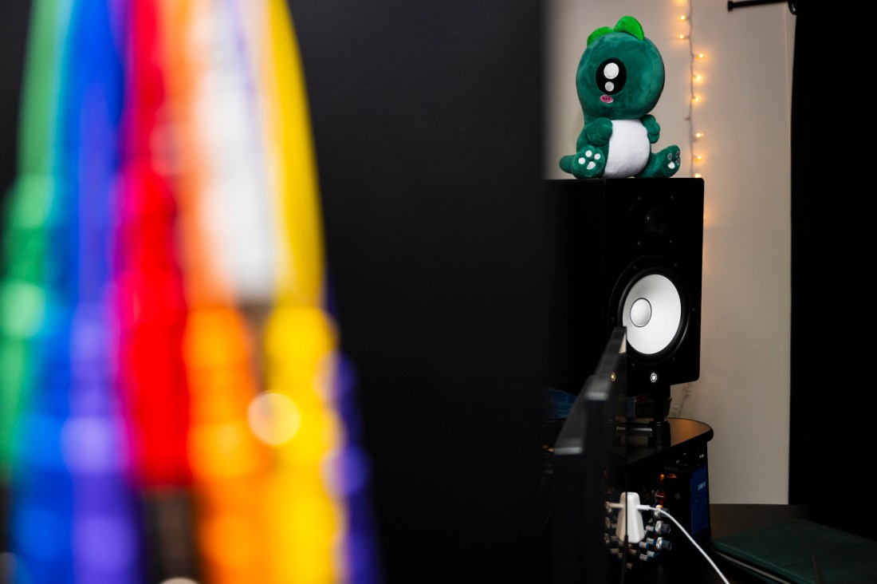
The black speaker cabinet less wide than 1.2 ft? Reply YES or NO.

YES.

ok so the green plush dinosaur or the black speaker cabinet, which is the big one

The black speaker cabinet, I'd say.

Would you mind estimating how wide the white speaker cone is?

It's about 0.5 ft across.

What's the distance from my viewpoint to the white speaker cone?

Estimated at 6.9 ft.

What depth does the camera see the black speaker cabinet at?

It's 6.6 ft away.

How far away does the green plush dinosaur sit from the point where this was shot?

Its depth is about 7.4 ft.

